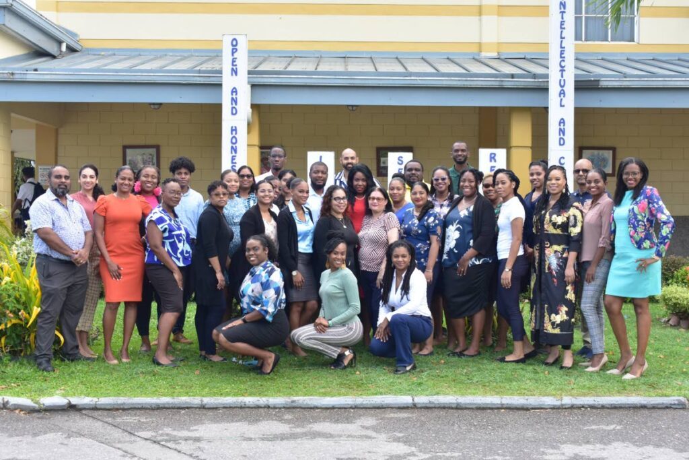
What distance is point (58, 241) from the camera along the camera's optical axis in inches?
296

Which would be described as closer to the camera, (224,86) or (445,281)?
(445,281)

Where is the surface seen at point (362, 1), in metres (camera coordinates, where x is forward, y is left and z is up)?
(16.81, -0.36, 4.61)

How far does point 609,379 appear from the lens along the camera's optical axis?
7.44m

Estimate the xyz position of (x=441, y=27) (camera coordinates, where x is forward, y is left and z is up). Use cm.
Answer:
(1689, -197, 411)

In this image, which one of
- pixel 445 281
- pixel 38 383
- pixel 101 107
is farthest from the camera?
pixel 101 107

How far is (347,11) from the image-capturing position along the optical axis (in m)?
16.8

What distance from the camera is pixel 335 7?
16.8 meters

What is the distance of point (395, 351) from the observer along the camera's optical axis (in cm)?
795

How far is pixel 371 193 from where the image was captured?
839 centimetres

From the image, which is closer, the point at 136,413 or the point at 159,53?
the point at 136,413

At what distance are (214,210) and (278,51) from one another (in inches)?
369

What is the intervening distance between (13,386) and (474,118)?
11.4 metres

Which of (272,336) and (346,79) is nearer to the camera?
(272,336)

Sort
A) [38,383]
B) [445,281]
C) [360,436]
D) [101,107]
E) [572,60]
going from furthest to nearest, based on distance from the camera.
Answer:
[101,107], [572,60], [445,281], [38,383], [360,436]

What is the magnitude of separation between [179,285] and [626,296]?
412 cm

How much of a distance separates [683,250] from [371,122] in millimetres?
6509

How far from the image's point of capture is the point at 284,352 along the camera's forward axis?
8.62 m

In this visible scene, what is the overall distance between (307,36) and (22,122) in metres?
6.37

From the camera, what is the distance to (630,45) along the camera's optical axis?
1688 cm

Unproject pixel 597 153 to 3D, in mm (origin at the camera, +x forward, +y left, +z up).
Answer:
(16656, -5056, 1522)

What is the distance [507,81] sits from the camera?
13383 mm

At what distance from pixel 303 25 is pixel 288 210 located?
31.0 feet
